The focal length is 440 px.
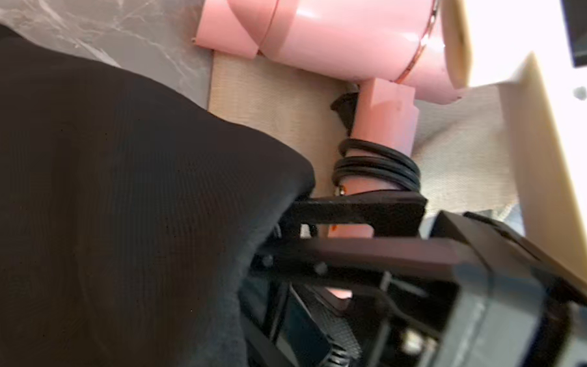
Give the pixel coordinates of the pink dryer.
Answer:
(327, 28)

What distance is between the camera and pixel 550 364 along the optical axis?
10.9cm

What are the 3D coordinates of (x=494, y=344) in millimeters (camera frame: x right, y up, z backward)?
(37, -30, -105)

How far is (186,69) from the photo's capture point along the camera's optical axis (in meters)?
0.271

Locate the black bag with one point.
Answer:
[58, 262]

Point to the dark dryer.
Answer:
(311, 340)

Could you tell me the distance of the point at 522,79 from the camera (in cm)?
14.3

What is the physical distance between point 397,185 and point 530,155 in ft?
0.389

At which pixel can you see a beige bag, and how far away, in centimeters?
(268,101), 28.9 centimeters

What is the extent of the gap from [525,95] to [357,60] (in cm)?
12.9

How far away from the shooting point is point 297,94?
0.300 meters

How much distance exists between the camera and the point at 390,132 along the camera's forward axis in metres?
0.271

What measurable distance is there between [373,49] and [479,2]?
0.126 metres

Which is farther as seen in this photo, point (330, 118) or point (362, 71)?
point (330, 118)

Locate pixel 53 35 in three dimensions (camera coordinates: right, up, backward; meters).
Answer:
(-0.144, 0.085, -0.234)

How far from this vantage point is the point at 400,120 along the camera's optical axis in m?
0.274

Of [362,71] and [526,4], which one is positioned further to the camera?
[362,71]

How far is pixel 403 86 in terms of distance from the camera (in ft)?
0.912

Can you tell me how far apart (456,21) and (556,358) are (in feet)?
0.270

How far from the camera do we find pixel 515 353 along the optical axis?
106 mm

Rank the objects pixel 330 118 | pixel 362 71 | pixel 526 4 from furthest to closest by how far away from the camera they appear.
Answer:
pixel 330 118 > pixel 362 71 > pixel 526 4
